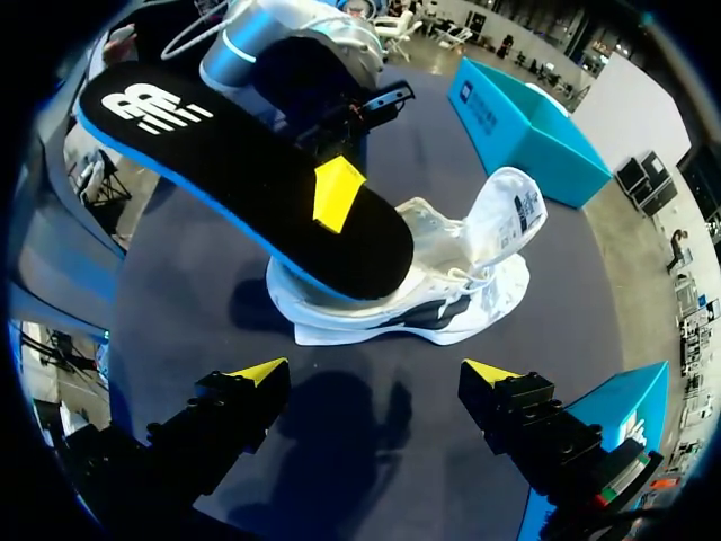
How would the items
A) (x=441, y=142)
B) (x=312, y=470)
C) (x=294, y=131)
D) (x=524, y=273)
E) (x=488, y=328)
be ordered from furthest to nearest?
(x=441, y=142)
(x=488, y=328)
(x=524, y=273)
(x=312, y=470)
(x=294, y=131)

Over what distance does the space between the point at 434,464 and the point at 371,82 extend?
1.258ft

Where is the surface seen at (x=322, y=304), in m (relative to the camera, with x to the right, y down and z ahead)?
(-0.039, 0.020, 0.170)

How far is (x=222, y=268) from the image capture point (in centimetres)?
25.0

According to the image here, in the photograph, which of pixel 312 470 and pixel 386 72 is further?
pixel 386 72

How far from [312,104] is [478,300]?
0.744ft

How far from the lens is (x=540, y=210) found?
0.13m

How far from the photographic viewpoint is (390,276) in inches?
6.46

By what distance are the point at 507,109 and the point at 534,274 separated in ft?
0.94

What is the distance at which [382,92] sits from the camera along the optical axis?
132 millimetres

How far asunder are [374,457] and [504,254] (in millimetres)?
232

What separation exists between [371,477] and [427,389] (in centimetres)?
12.1

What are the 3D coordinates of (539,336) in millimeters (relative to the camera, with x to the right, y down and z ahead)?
(235, 85, 277)

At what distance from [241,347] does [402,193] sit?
0.29 meters

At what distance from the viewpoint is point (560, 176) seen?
0.33m

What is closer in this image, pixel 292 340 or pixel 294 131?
pixel 294 131

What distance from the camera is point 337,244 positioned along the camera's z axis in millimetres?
128

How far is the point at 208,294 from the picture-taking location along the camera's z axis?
0.774 ft

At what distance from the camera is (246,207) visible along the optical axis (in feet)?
0.28

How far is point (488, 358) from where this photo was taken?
25.6cm

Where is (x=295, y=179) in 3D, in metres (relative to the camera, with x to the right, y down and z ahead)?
(-0.041, -0.050, 0.110)

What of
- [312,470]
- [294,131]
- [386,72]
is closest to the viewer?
[294,131]

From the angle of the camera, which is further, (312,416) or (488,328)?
(488,328)
